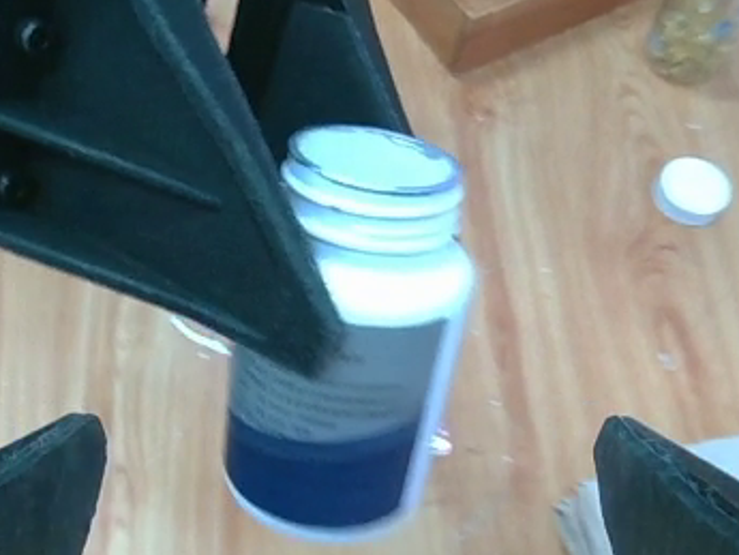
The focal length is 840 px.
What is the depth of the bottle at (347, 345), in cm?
17.4
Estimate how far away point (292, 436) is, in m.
0.163
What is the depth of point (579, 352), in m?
0.436
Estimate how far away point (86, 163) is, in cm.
15.8
